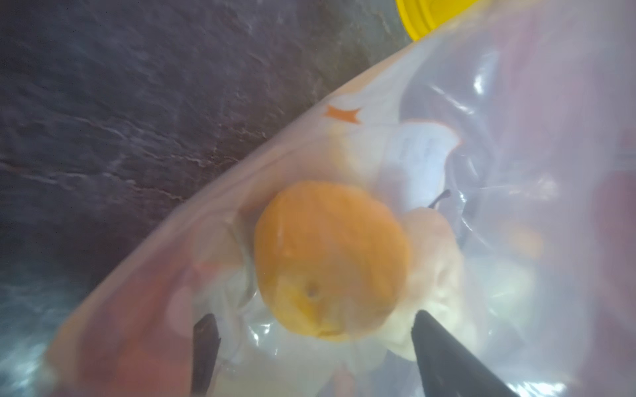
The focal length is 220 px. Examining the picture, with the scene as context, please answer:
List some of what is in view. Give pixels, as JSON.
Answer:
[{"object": "round orange fruit", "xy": [330, 254]}]

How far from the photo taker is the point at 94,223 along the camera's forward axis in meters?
0.084

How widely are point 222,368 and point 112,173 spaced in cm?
10.1

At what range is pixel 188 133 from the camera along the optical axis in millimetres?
100

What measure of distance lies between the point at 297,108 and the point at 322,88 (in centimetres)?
2.3

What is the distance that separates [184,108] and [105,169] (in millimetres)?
37

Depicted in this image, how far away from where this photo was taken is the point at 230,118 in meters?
0.110

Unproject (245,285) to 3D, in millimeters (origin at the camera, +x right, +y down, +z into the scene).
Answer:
(-36, 43, 115)

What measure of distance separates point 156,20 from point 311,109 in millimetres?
80

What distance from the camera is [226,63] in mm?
107

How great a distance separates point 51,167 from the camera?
7.7cm

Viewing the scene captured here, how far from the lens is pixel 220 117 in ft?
0.352

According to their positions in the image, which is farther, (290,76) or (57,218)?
(290,76)

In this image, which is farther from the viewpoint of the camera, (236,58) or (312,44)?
(312,44)

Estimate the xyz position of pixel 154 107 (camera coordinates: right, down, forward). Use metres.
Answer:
(-0.066, -0.035, 0.092)

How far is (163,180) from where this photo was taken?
0.316 ft

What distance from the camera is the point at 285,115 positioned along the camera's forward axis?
128 millimetres

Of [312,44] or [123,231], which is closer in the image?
[123,231]
